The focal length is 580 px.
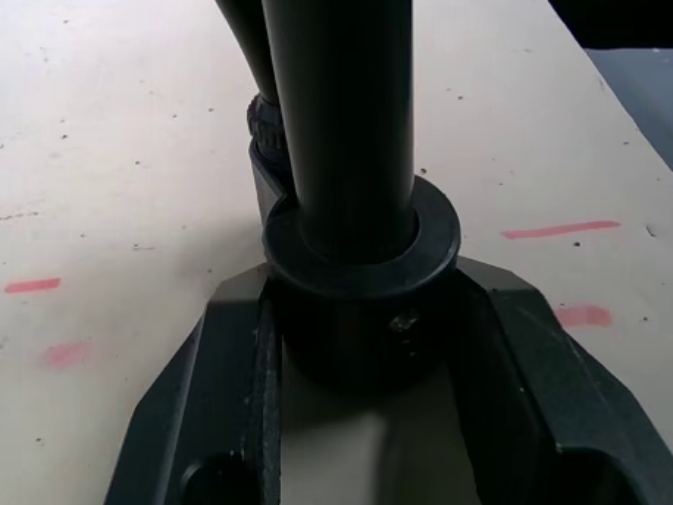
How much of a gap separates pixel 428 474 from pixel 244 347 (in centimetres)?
3.8

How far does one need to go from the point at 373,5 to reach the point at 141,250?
0.081 m

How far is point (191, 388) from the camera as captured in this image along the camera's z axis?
0.065 m

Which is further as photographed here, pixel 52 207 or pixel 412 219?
pixel 52 207

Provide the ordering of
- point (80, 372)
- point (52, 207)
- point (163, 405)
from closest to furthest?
point (163, 405) → point (80, 372) → point (52, 207)

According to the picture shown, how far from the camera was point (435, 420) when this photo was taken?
0.094 meters

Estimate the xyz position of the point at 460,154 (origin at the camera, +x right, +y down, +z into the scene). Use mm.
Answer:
(29, -23, 134)

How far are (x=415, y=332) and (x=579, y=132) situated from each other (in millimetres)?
82

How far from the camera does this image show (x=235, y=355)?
68 millimetres

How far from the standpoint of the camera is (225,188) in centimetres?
12.9

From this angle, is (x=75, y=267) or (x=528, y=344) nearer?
(x=528, y=344)

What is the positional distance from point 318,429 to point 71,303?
0.055 meters

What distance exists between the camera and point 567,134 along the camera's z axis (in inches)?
5.39

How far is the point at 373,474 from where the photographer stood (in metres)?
0.089

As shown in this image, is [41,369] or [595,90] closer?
[41,369]

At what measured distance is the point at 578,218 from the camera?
0.393ft

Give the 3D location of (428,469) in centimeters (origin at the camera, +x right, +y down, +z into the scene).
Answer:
(1.4, 3.2, 8.9)

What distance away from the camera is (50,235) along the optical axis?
0.123 meters

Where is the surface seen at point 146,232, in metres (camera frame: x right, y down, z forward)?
(-0.041, -0.004, 0.122)

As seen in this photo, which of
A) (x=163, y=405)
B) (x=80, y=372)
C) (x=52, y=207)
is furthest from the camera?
(x=52, y=207)

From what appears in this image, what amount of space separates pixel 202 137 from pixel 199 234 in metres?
0.033

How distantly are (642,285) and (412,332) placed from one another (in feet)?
0.174

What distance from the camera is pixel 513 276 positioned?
0.274 feet
